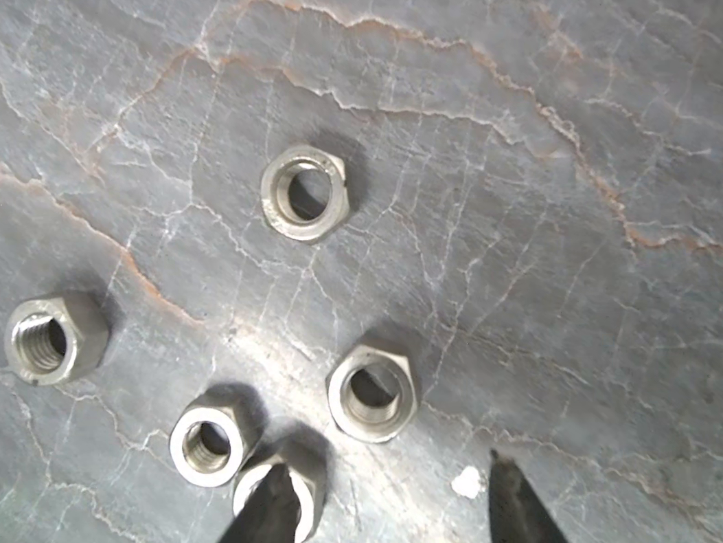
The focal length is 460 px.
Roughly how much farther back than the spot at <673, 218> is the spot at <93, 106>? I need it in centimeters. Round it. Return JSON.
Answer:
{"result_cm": 2}
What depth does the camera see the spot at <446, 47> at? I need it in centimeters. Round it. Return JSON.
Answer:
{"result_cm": 13}
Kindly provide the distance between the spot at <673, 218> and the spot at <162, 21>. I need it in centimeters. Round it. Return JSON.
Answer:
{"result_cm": 16}
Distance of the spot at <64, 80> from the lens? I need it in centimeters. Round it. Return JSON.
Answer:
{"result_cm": 14}
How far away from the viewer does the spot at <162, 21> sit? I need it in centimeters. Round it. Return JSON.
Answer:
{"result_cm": 14}
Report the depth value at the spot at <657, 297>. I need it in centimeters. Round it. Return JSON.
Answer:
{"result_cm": 12}
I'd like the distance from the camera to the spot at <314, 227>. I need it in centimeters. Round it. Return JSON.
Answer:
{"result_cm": 12}
